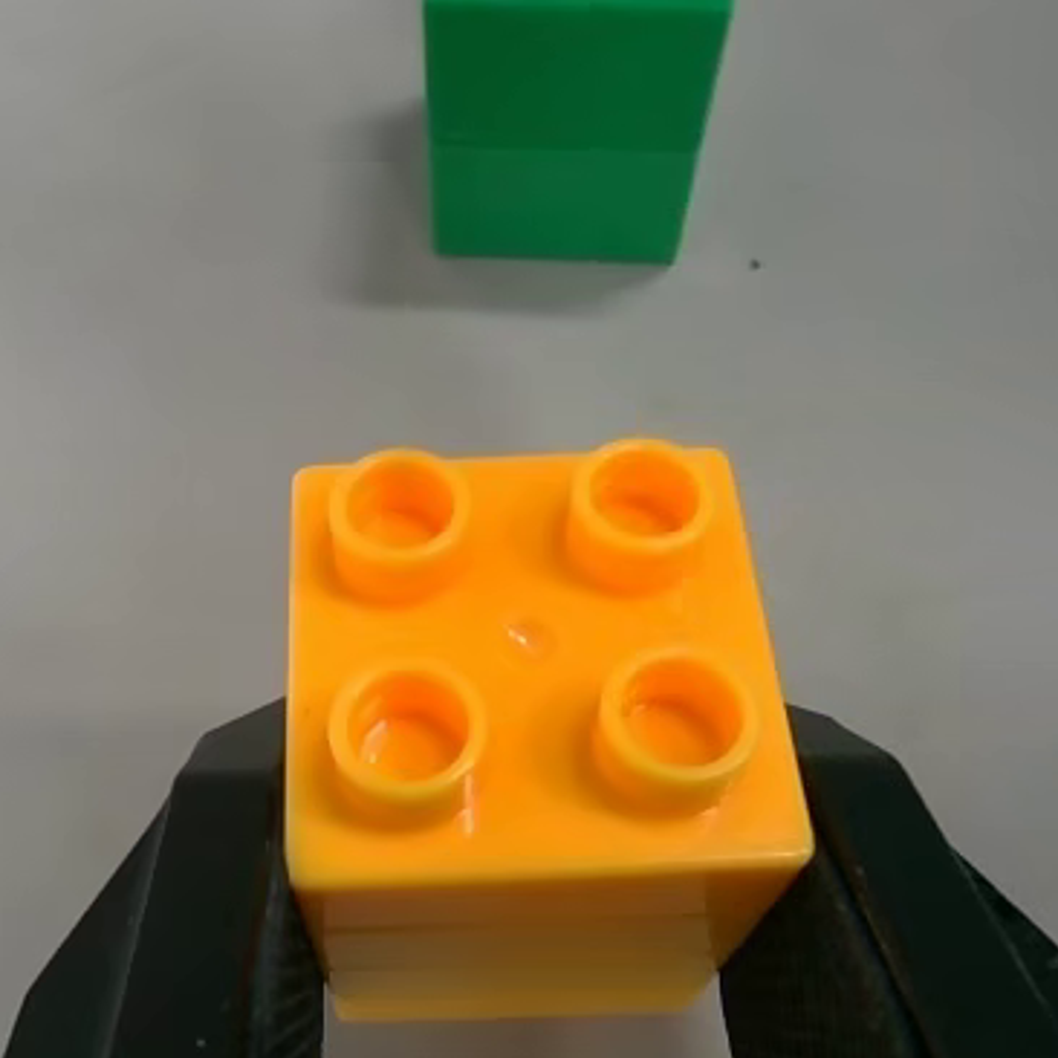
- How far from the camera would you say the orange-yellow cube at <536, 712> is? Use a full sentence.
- Measured from the camera, the orange-yellow cube at <536, 712> is 7.4 cm away.
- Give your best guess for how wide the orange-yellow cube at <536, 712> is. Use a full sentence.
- The estimated width of the orange-yellow cube at <536, 712> is 3.2 cm.
